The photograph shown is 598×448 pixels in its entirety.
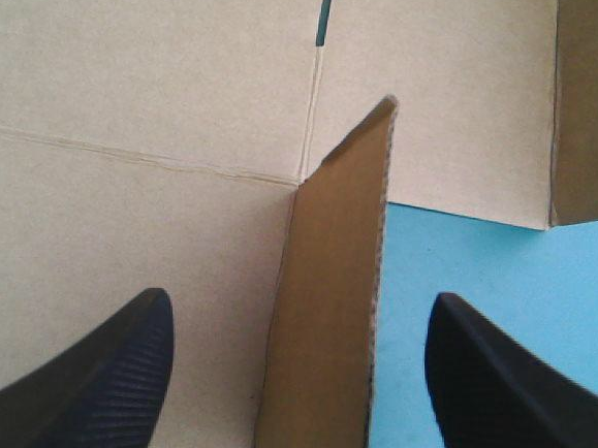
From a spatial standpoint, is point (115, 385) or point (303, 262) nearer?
point (115, 385)

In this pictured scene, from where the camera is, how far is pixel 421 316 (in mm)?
196

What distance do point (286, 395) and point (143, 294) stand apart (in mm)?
59

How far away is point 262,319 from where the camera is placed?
18.8 centimetres

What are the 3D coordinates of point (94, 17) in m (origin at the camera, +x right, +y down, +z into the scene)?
(-0.082, -0.083, 0.201)

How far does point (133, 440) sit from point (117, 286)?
9.2cm

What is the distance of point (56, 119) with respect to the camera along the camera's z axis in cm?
19.2

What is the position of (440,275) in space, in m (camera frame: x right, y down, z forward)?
(0.055, 0.020, 0.200)

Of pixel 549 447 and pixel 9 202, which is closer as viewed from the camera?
pixel 549 447

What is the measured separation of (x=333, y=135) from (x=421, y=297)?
72mm

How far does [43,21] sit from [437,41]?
0.162 m

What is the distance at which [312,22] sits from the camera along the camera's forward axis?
0.696ft

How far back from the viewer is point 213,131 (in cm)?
19.9

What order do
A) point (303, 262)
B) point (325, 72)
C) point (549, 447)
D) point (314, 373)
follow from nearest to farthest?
point (549, 447), point (314, 373), point (303, 262), point (325, 72)

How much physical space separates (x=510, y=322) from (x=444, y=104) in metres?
0.091

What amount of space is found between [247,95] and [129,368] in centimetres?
13.3

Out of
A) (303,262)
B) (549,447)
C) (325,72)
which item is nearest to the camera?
(549,447)

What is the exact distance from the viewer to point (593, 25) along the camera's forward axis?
20.3cm

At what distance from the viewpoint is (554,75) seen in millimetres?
220

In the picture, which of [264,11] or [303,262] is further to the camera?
[264,11]

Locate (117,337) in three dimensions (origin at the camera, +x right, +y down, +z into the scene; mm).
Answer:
(-33, 20, 95)

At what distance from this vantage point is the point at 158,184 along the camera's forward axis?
19.2 centimetres

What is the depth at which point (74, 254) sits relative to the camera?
0.184 m
